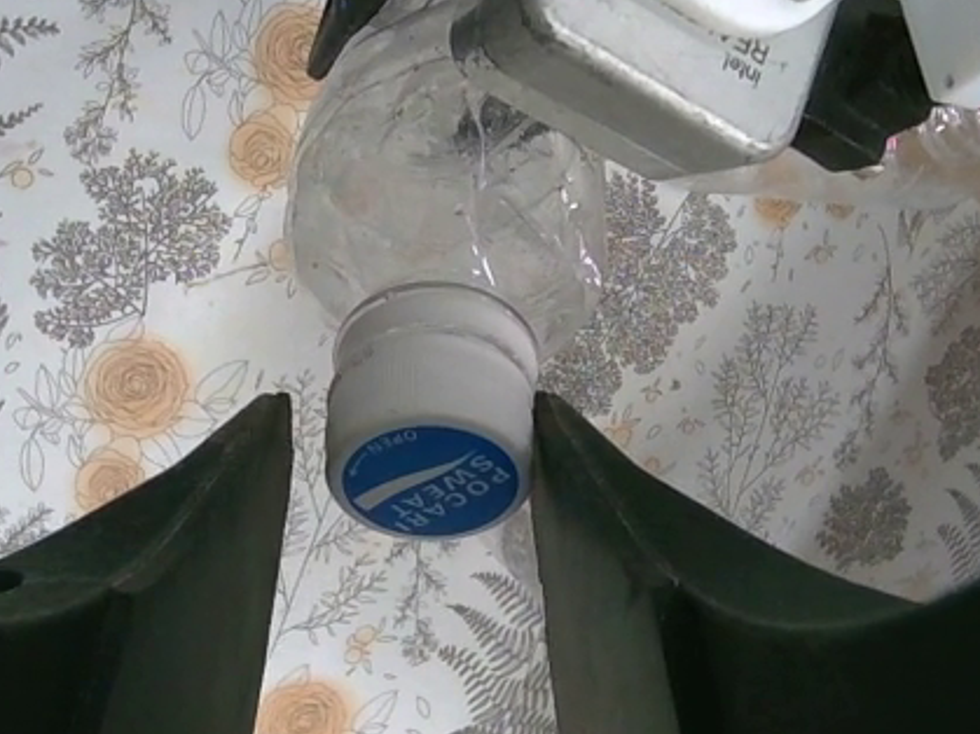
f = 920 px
How wide should I open the fingers to get around the white cap? No need to be exact.
1 inch.

For this photo, is the bottle at (445, 218) or the white cap closer to the camera?
The white cap.

